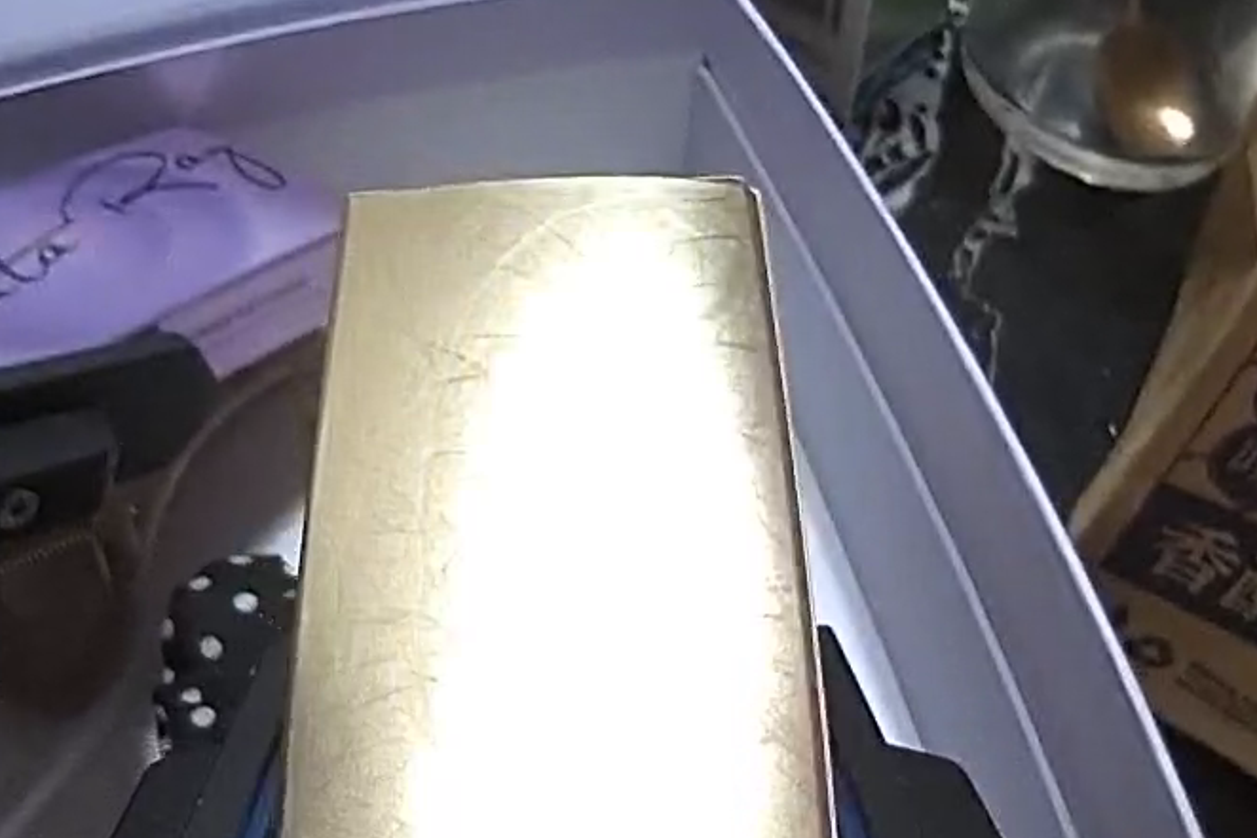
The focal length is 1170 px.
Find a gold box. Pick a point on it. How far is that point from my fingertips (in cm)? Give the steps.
Where the fingertips would meet: at (562, 666), depth ≈ 12.9 cm
Gold box: at (555, 679), depth ≈ 9.2 cm
Ahead = object depth - fingertip depth = 9.2 - 12.9 = -3.7 cm
Right of the fingertips ≈ -0.1 cm
Down from the fingertips ≈ -0.9 cm
Distance = √(ahead² + right² + down²) = √((-3.7)² + (-0.1)² + (-0.9)²) = 3.8 cm
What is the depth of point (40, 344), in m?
0.139
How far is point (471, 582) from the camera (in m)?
0.097
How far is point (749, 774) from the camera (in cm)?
8.7
